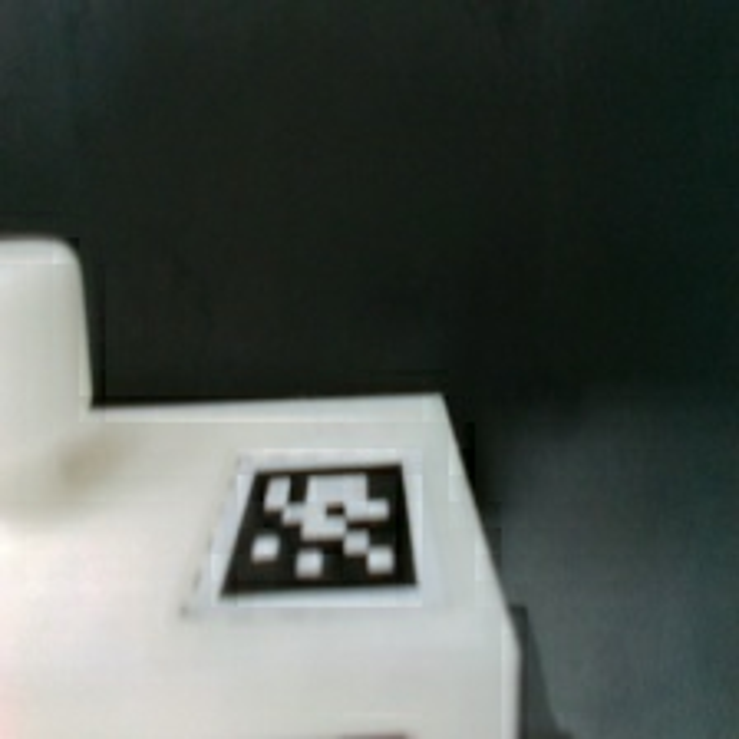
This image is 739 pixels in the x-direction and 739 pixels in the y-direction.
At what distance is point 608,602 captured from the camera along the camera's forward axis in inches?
3.69

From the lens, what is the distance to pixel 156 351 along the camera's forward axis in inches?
3.52

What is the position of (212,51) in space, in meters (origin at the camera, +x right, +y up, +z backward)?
(-0.025, 0.028, -0.082)

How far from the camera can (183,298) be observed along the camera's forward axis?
8.8cm

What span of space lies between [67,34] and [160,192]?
1.9 centimetres

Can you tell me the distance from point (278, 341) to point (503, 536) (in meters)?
0.04

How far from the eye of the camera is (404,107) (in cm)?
8.2

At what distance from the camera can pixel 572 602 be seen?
0.09m

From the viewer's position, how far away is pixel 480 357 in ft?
0.29

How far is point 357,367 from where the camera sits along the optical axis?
0.09m

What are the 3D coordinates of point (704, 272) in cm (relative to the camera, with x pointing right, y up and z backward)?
(5.3, 0.8, -8.4)

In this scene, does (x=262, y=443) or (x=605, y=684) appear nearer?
(x=262, y=443)

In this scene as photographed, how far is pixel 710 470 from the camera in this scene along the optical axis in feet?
0.29

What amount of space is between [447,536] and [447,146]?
0.122ft

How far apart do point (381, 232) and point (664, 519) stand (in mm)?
57

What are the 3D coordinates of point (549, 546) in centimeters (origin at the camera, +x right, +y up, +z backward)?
(3.1, -1.8, -9.2)

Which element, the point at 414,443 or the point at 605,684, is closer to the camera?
the point at 414,443

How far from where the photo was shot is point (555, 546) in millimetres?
92
